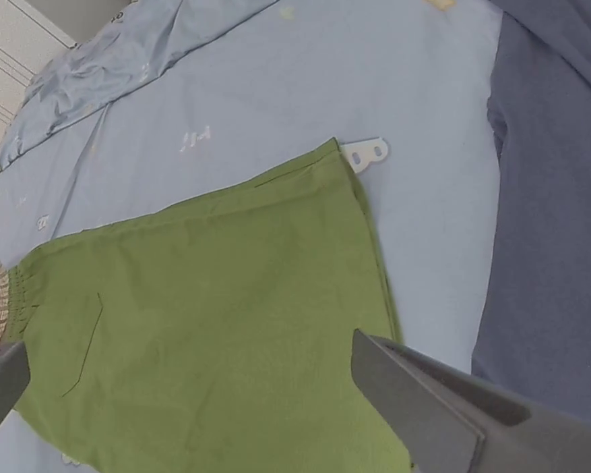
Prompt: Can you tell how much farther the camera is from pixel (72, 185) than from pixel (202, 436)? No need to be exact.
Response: approximately 31 centimetres

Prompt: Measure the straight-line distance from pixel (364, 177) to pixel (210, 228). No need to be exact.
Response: approximately 15 centimetres

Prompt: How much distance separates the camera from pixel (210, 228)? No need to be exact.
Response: approximately 34 centimetres

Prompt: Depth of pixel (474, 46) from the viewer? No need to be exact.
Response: approximately 29 centimetres

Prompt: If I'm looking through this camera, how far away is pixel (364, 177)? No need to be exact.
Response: approximately 30 centimetres

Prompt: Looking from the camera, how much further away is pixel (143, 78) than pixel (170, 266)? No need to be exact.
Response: approximately 24 centimetres

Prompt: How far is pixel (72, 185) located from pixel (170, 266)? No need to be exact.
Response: approximately 39 centimetres

